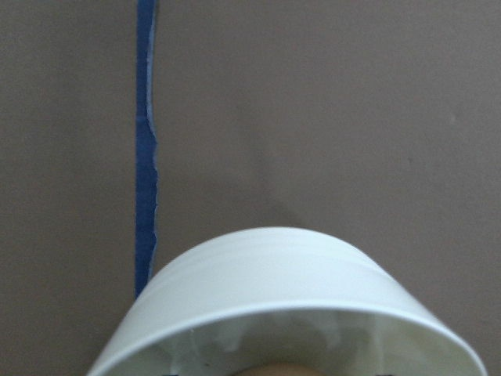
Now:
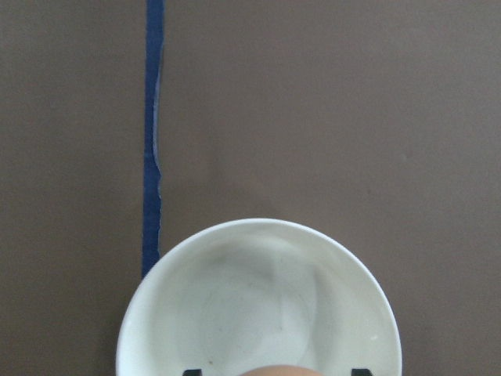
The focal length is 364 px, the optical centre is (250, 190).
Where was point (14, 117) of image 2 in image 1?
out of view
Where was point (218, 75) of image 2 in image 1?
[224, 20]
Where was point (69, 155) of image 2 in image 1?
[44, 121]
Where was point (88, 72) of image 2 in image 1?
[65, 19]
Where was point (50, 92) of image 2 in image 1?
[19, 44]
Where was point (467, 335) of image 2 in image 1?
out of view
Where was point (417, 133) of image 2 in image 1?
[468, 87]
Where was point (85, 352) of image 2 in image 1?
[71, 358]
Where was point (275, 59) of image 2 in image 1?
out of view
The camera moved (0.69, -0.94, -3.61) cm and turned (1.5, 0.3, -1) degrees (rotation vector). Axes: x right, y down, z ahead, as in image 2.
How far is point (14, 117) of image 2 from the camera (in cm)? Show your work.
Match in image 1: out of view, so can't triangulate
Depth by eye ≈ 19.8 cm
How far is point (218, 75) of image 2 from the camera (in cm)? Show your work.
Match in image 1: (224, 20)
Lens distortion: small
With the camera's turn undone = (224, 20) rotated by (-1.5, -0.3, 1) degrees = (225, 31)
Parallax in y = 31 - 75 = -44 px
Pixels from centre = 31 - 190 = -159 px
Depth = (focal length × move down - pixels from centre × move ahead) / parallax = (364 × (-0.94) - (-159) × (-3.61)) / (-44) = (-342.16 - 573.99) / (-44) = -916.15 / (-44) = 20.8 cm
